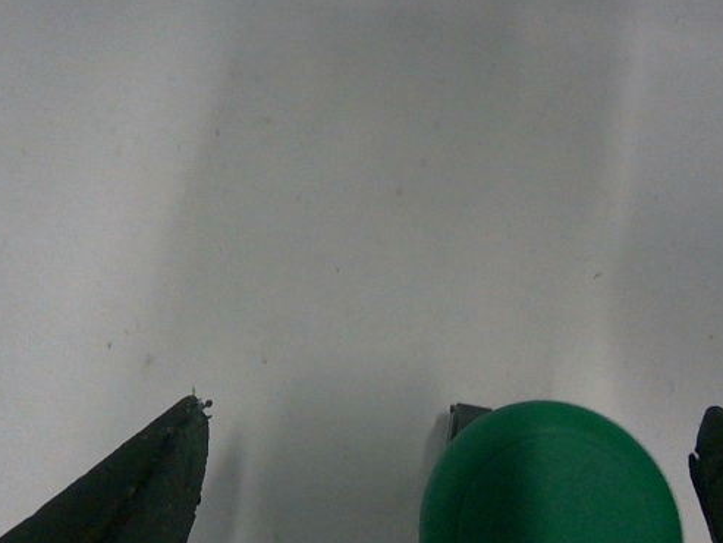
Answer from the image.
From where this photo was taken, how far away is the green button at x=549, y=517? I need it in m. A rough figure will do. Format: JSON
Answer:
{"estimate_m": 0.08}
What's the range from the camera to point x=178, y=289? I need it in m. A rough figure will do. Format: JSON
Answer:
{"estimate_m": 0.18}
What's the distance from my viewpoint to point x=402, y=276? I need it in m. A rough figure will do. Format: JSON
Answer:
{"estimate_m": 0.17}
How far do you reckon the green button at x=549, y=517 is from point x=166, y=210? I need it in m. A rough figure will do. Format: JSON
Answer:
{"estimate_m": 0.14}
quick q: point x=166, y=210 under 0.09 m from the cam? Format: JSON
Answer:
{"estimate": false}
